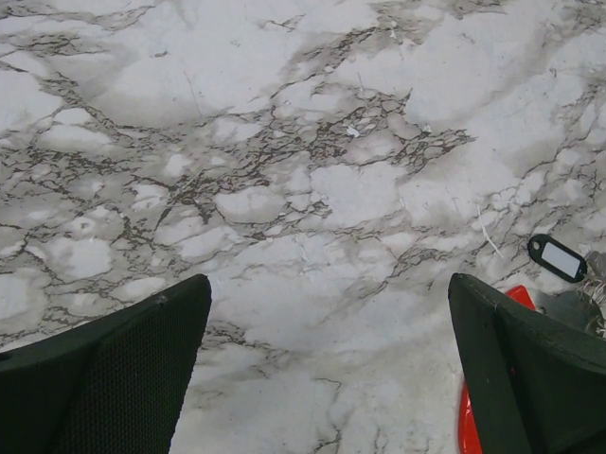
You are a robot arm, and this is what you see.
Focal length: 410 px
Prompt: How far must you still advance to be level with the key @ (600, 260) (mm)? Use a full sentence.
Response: To be level with the key @ (600, 260), the gripper must still advance 96 mm.

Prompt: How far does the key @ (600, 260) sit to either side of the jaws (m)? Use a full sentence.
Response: The left-right offset of the key @ (600, 260) with respect to the end effector is 0.196 m right.

